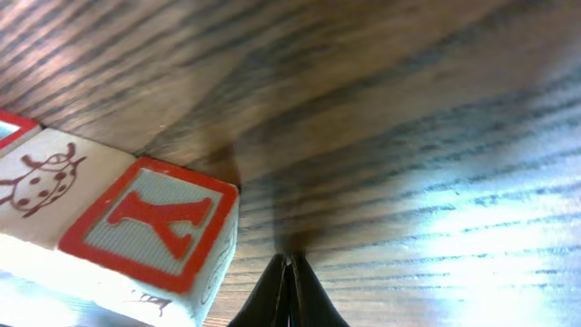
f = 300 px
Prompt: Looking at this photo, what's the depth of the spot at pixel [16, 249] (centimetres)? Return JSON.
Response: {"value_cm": 6.6}

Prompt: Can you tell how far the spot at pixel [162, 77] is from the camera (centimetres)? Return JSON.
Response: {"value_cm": 6.1}

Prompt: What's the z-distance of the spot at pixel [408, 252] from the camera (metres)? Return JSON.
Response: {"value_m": 0.077}

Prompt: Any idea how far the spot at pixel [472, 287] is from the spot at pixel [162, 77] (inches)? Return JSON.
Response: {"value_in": 3.7}

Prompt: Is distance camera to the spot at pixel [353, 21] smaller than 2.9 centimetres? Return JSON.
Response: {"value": false}

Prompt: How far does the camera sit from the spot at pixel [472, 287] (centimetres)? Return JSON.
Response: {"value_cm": 8.0}

